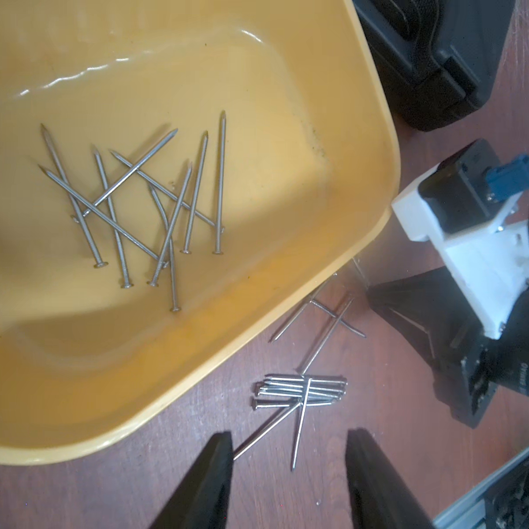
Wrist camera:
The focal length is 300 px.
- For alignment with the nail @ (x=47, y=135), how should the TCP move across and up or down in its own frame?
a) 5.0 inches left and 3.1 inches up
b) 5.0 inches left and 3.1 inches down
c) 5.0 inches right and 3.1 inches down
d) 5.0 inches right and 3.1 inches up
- a)
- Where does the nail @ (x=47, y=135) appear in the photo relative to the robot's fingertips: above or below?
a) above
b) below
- a)
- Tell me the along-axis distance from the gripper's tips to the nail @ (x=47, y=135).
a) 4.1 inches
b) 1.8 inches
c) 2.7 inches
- a)
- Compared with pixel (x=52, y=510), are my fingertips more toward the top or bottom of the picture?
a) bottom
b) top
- b)
